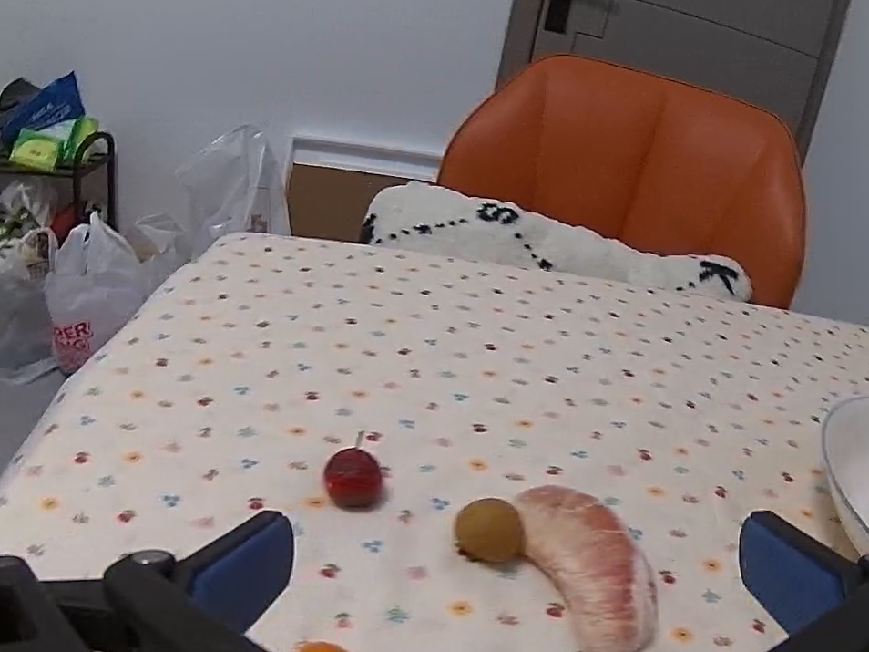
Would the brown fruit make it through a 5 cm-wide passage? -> Yep
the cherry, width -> Close to 2.6 cm.
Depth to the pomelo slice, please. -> It's 24.9 cm away.
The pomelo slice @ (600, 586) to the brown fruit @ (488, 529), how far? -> Straight line: 4.9 cm.
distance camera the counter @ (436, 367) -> I'd say 39.2 cm.
